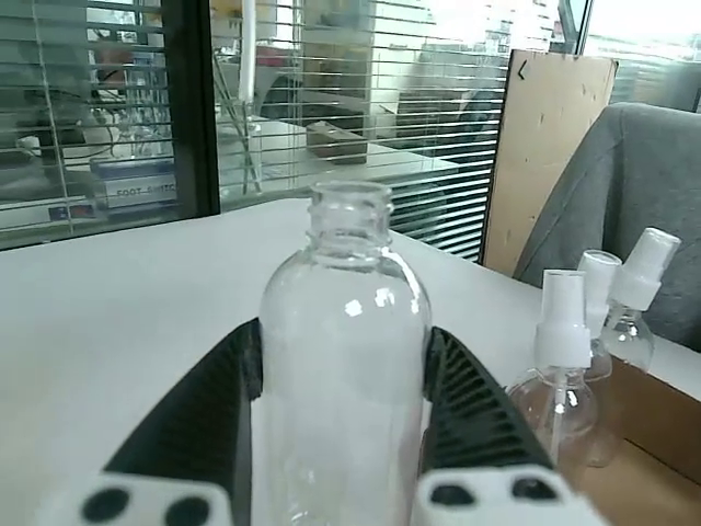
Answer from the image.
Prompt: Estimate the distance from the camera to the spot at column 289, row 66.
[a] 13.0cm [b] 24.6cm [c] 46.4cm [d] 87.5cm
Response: [d]

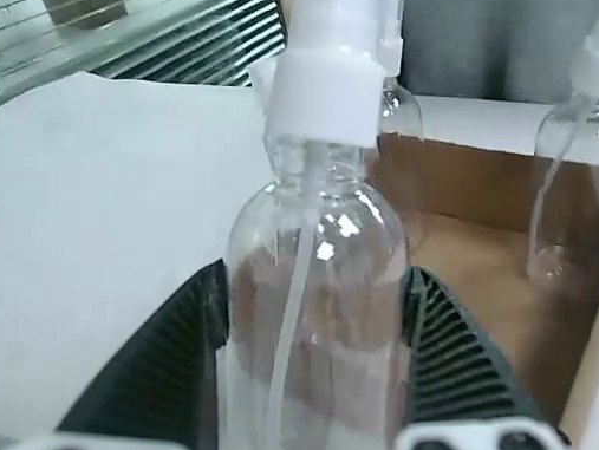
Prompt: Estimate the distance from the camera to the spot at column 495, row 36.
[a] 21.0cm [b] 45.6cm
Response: [b]

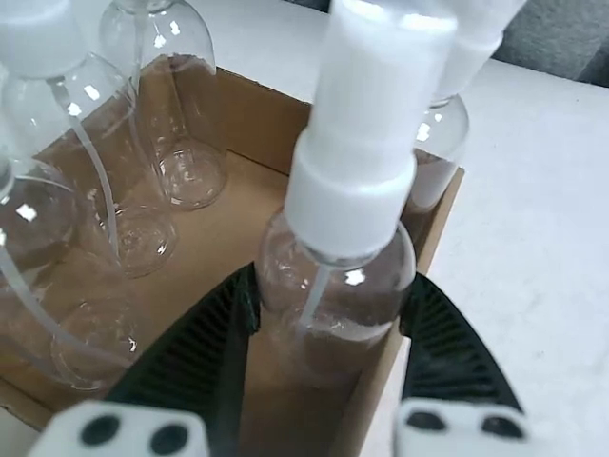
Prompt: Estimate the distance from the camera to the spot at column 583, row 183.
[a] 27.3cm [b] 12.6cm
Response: [a]

